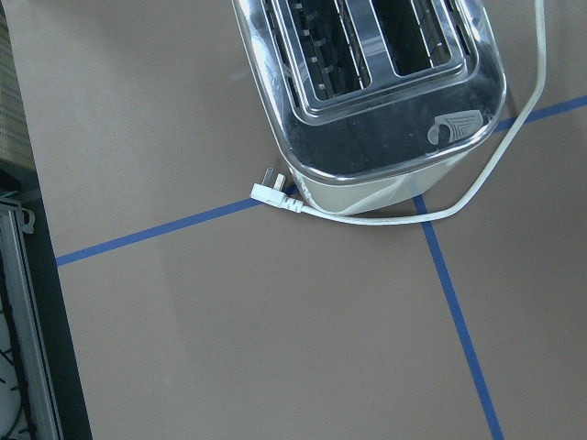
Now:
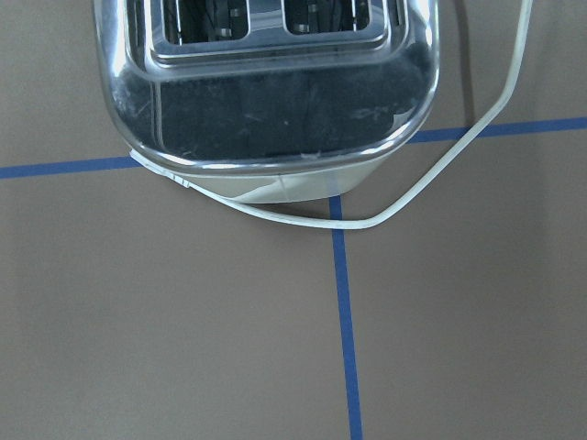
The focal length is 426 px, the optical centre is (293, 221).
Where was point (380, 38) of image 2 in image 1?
[460, 65]
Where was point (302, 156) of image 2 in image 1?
[426, 154]
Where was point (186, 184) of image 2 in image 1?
[299, 210]
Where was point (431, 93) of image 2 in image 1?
[504, 94]
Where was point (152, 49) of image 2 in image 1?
[308, 107]
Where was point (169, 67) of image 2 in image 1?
[322, 116]
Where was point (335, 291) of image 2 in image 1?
[436, 272]
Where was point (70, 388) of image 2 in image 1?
[235, 395]
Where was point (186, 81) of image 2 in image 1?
[337, 122]
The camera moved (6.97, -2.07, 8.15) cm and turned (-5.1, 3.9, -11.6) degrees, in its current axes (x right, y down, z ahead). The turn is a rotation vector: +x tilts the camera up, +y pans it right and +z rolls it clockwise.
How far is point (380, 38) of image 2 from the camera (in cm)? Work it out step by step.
In image 1: (460, 65)
Lens distortion: small
Corrected for the turn = (460, 65) rotated by (5.1, -3.9, 11.6) degrees = (464, 60)
Disparity in x = 464 - 380 = 84 px
Pixels from centre = 464 - 293 = 171 px
Depth = (focal length × move right - pixels from centre × move ahead) / disparity = (426 × 6.97 - 171 × 8.15) / 84 = (2969.22 - 1393.65) / 84 = 1575.57 / 84 = 18.8 cm
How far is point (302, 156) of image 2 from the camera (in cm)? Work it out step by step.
In image 1: (426, 154)
Lens distortion: small
Corrected for the turn = (426, 154) rotated by (5.1, -3.9, 11.6) degrees = (411, 142)
Disparity in x = 411 - 302 = 109 px
Pixels from centre = 411 - 293 = 118 px
Depth = (focal length × move right - pixels from centre × move ahead) / disparity = (426 × 6.97 - 118 × 8.15) / 109 = (2969.22 - 961.7) / 109 = 2007.52 / 109 = 18.4 cm
